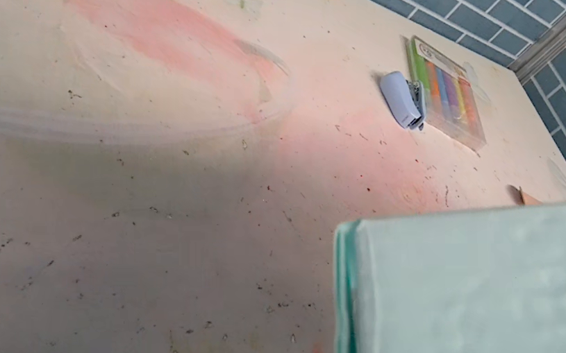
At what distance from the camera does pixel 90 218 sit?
27.6 cm

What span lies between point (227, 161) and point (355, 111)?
17.3cm

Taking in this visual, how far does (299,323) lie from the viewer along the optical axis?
0.999ft

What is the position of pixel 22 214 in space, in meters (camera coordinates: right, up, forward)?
(-0.125, -0.016, 0.260)

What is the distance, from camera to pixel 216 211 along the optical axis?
31.7cm

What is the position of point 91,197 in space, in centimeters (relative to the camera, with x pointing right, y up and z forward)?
(-10.2, -1.0, 28.2)

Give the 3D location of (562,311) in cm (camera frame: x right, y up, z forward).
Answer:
(3.7, -1.7, 5.7)

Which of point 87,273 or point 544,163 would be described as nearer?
point 87,273

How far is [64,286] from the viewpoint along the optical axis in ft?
0.826

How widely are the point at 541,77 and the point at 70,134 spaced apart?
85.1 centimetres

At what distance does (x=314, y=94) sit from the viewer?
1.451 ft

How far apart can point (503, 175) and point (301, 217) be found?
0.347 meters

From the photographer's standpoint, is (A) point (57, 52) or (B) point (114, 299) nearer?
(B) point (114, 299)

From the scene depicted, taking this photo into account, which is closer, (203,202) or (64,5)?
(203,202)

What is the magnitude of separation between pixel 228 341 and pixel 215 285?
0.102 ft

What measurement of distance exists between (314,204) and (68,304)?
0.575 ft

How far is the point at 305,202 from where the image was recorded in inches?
14.20

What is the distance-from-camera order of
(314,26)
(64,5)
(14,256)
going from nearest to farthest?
1. (14,256)
2. (64,5)
3. (314,26)

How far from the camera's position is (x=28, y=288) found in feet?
0.801

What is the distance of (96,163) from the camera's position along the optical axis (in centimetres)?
29.5

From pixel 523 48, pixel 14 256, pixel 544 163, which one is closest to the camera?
pixel 14 256

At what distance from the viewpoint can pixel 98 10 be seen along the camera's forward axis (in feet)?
1.180

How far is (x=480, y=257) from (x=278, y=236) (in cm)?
26.9
